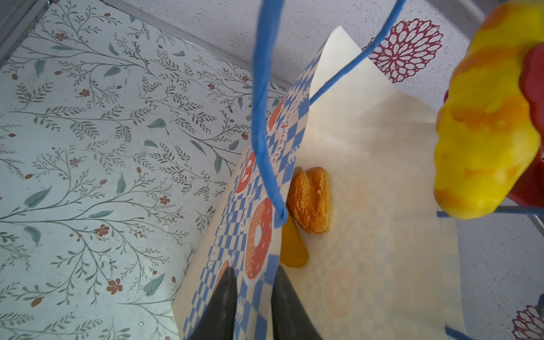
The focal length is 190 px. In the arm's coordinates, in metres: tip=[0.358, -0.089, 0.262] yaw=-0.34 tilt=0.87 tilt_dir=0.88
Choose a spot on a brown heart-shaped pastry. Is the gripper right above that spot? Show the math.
Brown heart-shaped pastry: at (310, 200)
Going straight down, the gripper lands at: (254, 278)
Offset right in the picture ~ 0.159 m
Offset up in the picture ~ 0.073 m
Picture right, in the arm's axes = (cos(yaw), sin(yaw)) = (cos(-0.34), sin(-0.34)) = (0.943, -0.333)
Picture up, in the arm's axes = (-sin(yaw), cos(yaw)) = (0.333, 0.943)
Move = offset right * picture right + offset up * picture up = 0.159 * (0.943, -0.333) + 0.073 * (0.333, 0.943) = (0.174, 0.016) m
Target = tip + move = (0.358, -0.089) + (0.174, 0.016) = (0.532, -0.073) m
Distance to move = sqrt(0.174**2 + 0.016**2) = 0.175 m
Lined up (within 0.02 m)? 0.175 >= 0.02, so no
